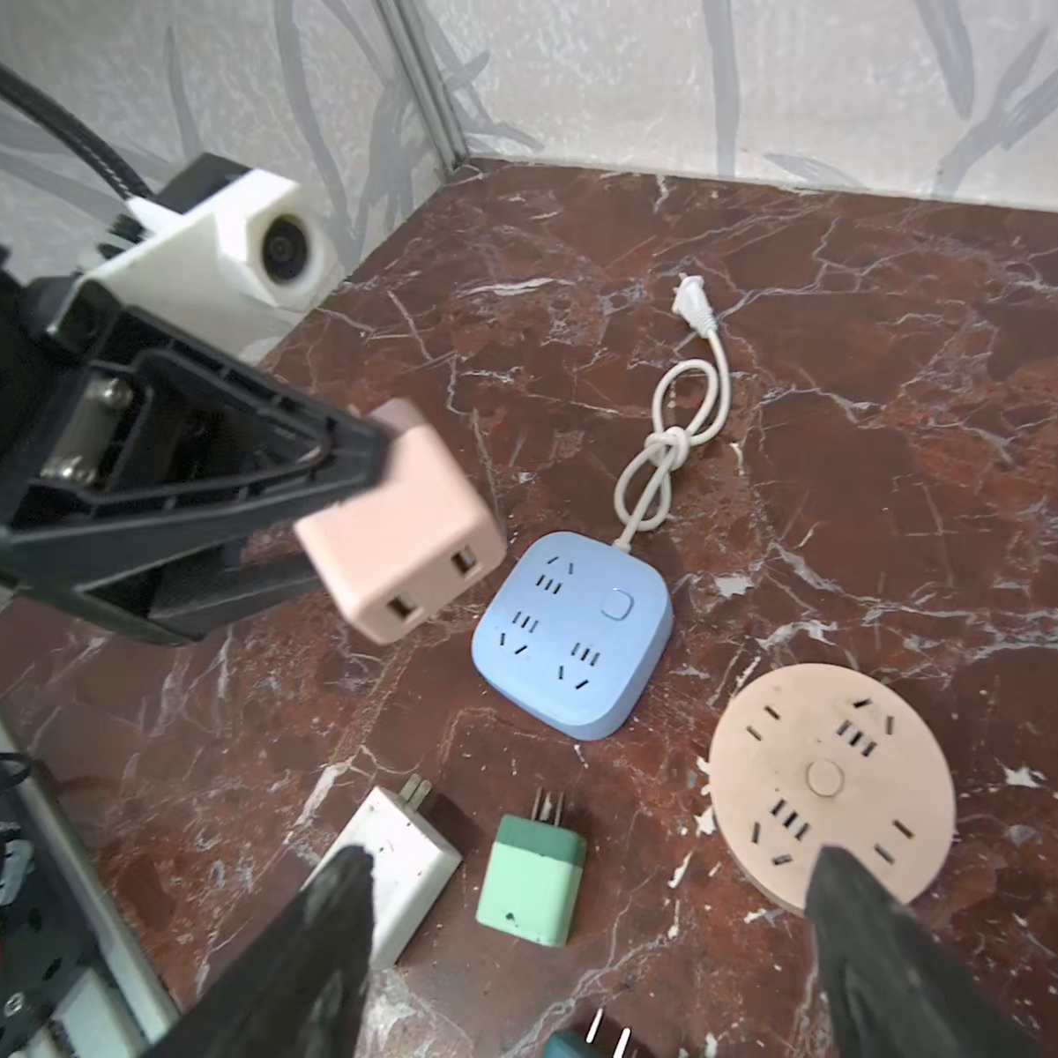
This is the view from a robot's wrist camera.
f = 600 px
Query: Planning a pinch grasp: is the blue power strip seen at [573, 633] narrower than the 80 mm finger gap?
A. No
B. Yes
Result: A
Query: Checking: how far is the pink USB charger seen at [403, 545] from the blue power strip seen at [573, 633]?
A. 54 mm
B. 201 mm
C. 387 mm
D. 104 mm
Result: B
